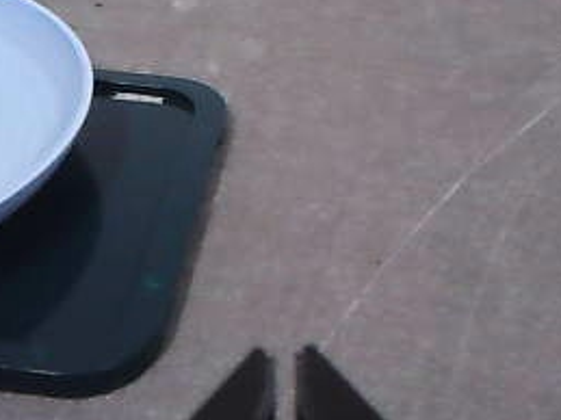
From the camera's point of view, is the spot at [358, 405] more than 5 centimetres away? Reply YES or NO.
YES

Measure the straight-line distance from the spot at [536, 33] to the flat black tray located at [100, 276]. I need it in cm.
26.8 centimetres

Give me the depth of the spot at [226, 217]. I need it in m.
0.339 metres

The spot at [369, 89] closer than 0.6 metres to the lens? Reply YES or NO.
YES

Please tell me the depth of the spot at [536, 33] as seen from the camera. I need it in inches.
18.6 inches

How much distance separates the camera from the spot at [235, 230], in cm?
33.3 centimetres

